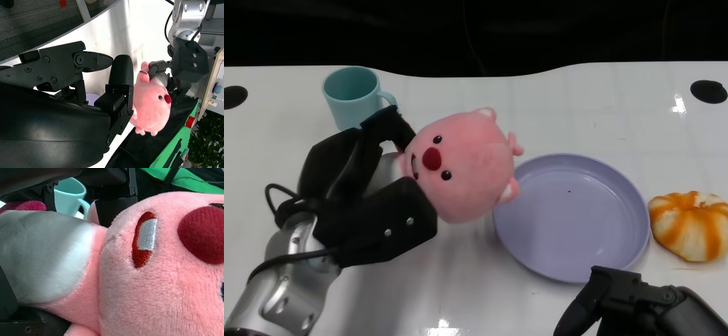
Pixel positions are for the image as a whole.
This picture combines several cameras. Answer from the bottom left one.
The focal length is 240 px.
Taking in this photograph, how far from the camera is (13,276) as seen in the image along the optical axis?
101 millimetres

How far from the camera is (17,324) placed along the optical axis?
0.093 meters

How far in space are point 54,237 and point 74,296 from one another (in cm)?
2.7

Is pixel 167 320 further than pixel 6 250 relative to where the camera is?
No

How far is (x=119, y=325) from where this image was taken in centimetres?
8.8

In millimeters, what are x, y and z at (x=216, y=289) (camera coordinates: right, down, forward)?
(31, 11, 74)

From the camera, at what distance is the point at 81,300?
99 mm

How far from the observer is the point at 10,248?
4.05 inches

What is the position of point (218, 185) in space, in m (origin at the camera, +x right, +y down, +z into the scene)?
(0.382, -0.240, 0.871)

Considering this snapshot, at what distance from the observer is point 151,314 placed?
0.261ft

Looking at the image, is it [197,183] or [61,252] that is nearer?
[61,252]

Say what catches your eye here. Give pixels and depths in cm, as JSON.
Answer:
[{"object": "doll", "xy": [188, 290], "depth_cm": 7.5}]

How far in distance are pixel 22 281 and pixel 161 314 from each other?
0.057 m

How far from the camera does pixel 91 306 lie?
99 millimetres

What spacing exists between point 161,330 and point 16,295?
0.060 m

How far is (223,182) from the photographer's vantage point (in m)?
0.912

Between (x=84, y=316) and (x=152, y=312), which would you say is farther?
(x=84, y=316)
